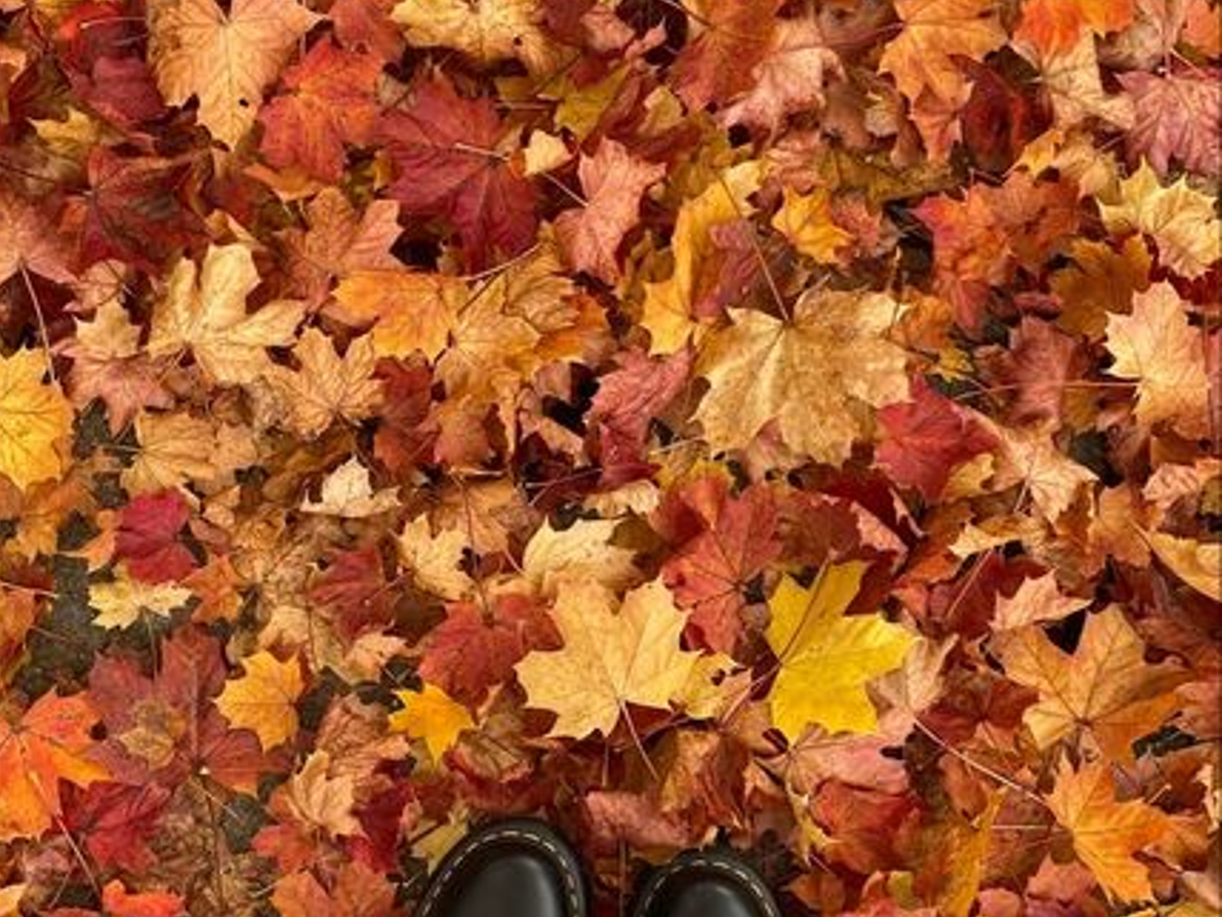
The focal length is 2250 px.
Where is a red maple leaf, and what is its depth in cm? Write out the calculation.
Pixel: (461, 172)
Edge pixels: (412, 95), (515, 252)
Apparent span = sqrt((515 - 412)^2 + (252 - 95)^2) = 188 px
Real span ≈ 10.9 cm
Depth = focal length * real span / apparent span = 2250 * 10.9 / 188 = 130.5 cm
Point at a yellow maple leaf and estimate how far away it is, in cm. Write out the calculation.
Pixel: (803, 375)
Edge pixels: (698, 407), (900, 347)
Apparent span = sqrt((900 - 698)^2 + (407 - 347)^2) = 211 px
Real span ≈ 12.2 cm
Depth = focal length * real span / apparent span = 2250 * 12.2 / 211 = 130.1 cm
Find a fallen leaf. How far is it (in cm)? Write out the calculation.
Pixel: (606, 658)
Edge pixels: (532, 707), (680, 612)
Apparent span = sqrt((680 - 532)^2 + (707 - 612)^2) = 176 px
Real span ≈ 10.0 cm
Depth = focal length * real span / apparent span = 2250 * 10.0 / 176 = 127.8 cm
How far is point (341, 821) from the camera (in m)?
1.318
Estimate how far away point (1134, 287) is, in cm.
130.6
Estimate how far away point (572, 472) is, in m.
1.324
